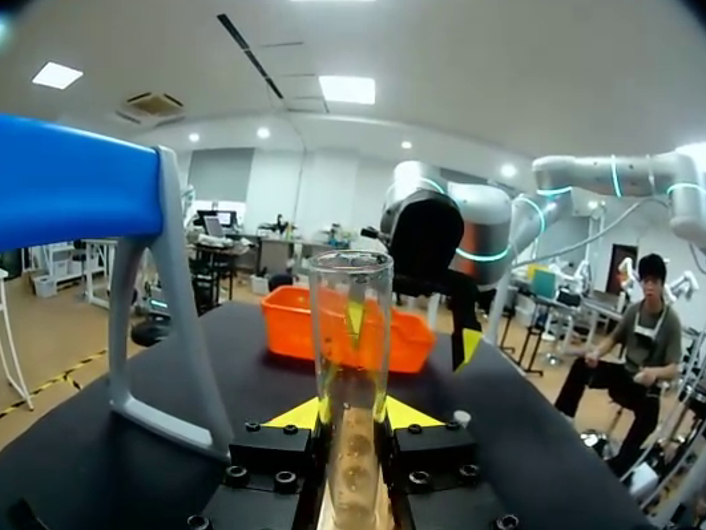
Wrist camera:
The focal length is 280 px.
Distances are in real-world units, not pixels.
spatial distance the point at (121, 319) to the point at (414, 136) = 423 cm.
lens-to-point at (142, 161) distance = 15 cm.
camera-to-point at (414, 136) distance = 378 cm.
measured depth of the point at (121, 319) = 19 cm.
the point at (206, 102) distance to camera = 306 cm.
